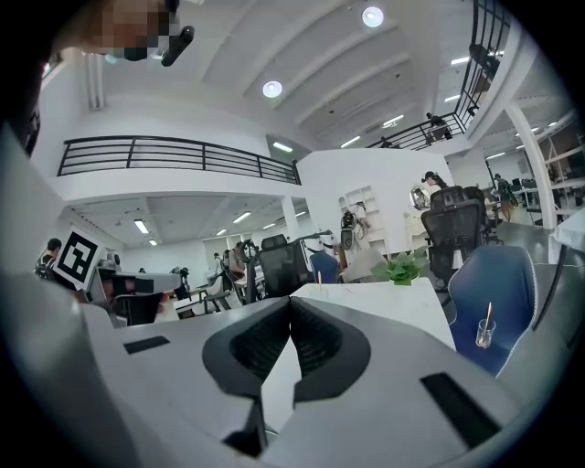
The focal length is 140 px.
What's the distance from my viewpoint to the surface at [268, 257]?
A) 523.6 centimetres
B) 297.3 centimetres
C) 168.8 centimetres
C)
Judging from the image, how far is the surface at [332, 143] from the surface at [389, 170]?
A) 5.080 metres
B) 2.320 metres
A)
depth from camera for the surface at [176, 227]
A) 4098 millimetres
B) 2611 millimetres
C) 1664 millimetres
A)
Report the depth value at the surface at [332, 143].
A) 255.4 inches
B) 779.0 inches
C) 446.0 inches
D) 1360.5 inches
A)
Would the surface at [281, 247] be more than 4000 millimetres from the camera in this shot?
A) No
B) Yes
A)
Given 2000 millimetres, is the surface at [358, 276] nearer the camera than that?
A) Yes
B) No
A)
